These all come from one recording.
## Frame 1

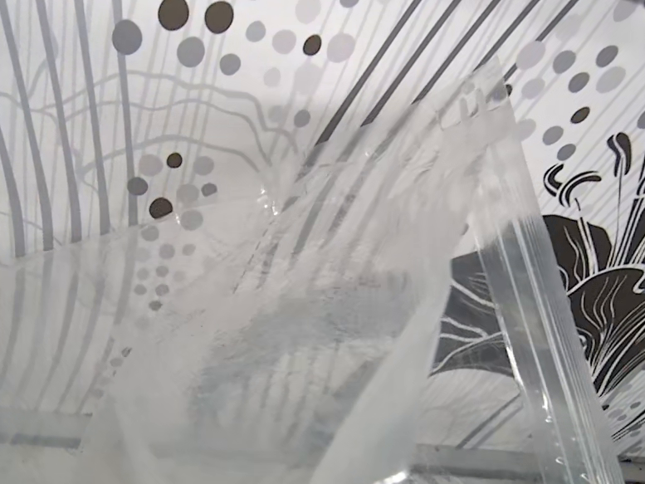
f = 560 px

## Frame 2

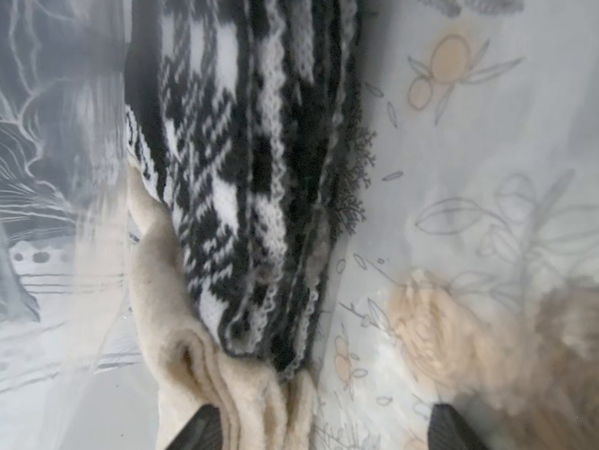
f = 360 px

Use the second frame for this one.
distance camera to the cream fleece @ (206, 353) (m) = 0.136
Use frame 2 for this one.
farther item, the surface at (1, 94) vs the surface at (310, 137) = surface at (1, 94)
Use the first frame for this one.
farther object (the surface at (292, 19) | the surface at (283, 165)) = surface at (283, 165)
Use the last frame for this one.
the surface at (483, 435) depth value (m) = 0.085
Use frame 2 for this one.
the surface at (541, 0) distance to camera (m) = 0.066
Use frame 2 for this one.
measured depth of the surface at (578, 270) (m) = 0.064
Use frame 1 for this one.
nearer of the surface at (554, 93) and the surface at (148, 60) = surface at (148, 60)
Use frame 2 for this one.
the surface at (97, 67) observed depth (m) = 0.464
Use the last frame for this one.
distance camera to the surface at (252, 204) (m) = 0.111
